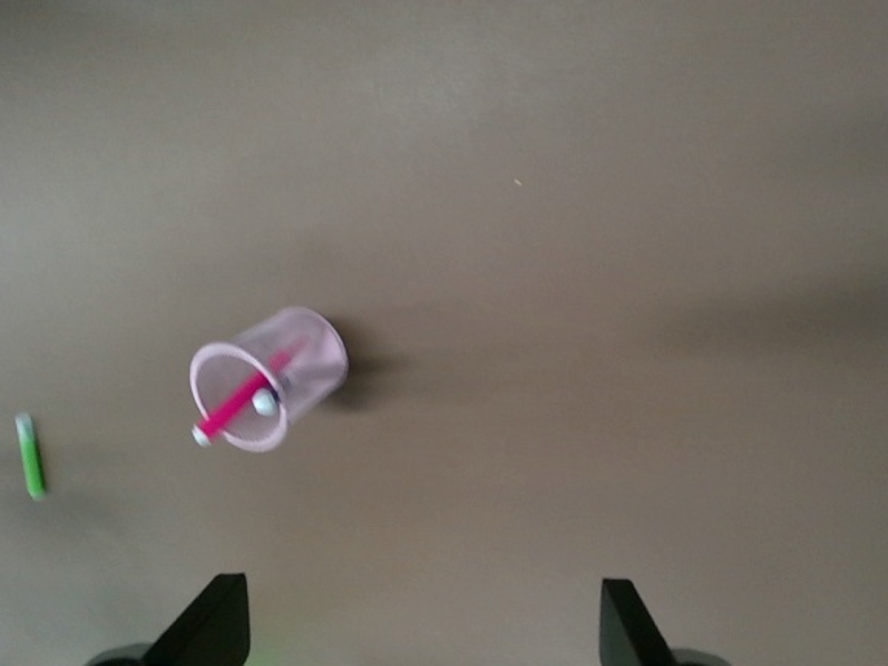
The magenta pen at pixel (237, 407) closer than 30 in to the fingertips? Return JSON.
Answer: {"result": true}
